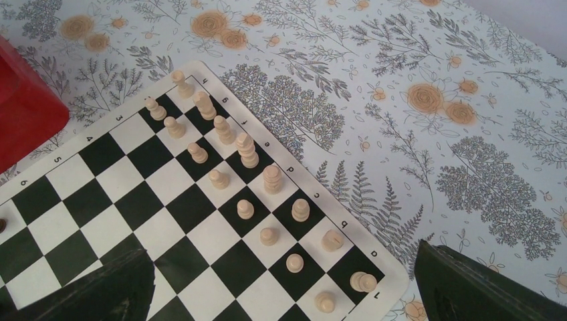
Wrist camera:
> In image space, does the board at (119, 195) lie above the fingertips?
Yes.
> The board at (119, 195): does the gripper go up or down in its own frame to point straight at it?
The gripper should go down.
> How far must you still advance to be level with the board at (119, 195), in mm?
168 mm forward.
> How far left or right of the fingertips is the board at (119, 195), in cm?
Around 17.2 cm left.
